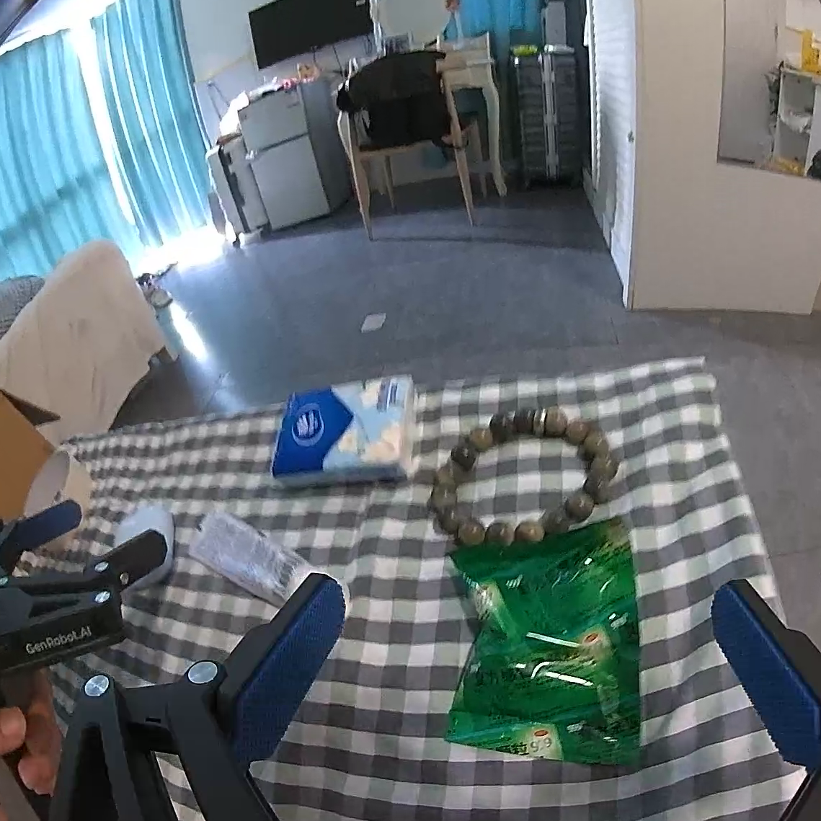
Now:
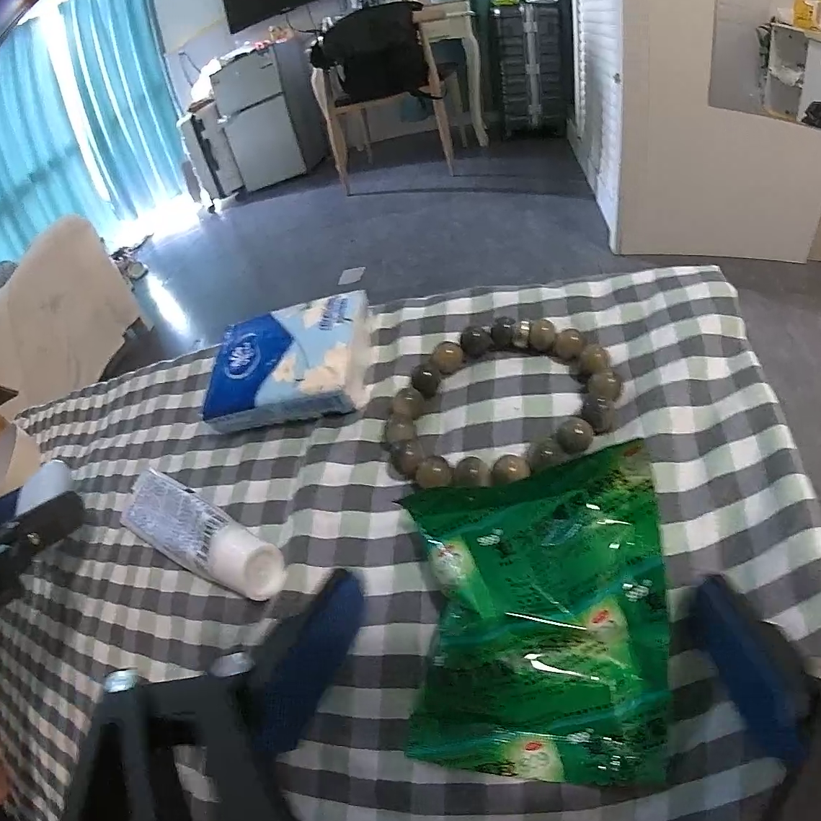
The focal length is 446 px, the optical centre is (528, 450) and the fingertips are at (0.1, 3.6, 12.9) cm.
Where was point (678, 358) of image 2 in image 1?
[662, 444]
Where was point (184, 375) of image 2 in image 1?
[245, 430]
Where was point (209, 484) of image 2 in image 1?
[277, 528]
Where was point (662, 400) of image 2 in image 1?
[647, 479]
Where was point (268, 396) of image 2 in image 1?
[334, 462]
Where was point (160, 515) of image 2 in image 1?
[231, 551]
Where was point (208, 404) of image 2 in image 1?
[277, 463]
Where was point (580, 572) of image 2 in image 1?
[578, 607]
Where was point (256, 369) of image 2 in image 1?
[323, 438]
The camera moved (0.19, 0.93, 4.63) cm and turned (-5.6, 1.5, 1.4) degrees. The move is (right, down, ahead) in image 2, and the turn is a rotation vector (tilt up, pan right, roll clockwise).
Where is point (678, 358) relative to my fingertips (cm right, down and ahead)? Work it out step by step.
Match in image 1: (662, 444)
Lens distortion: too large to triangulate
Estimated depth ≈ 15.2 cm
Right of the camera ≈ 5.4 cm
Down from the camera ≈ -3.3 cm
From the fingertips = (right, down, depth) - fingertips = (5.4, -3.3, 15.2) - (0.1, 3.6, 12.9) = (5.3, -6.9, 2.3) cm
Between the fingers? no
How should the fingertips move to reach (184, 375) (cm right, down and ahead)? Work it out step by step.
Match in image 1: (245, 430)
Lens distortion: too large to triangulate
Estimated depth ≈ 18.5 cm
Right of the camera ≈ -18.5 cm
Down from the camera ≈ -4.1 cm
From the fingertips = (right, down, depth) - fingertips = (-18.5, -4.1, 18.5) - (0.1, 3.6, 12.9) = (-18.6, -7.7, 5.6) cm
Between the fingers? no
